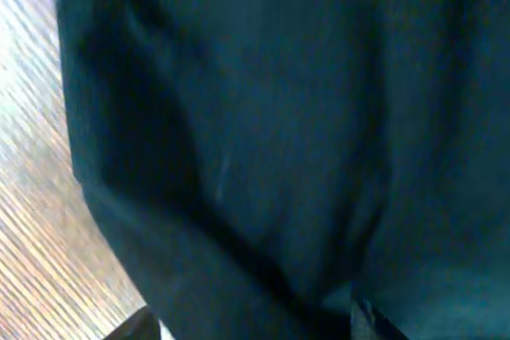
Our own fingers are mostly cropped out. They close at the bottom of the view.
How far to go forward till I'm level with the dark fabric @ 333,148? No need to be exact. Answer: About 2 cm
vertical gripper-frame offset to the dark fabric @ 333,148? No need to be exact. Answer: 4 cm up
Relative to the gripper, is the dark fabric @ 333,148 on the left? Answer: No
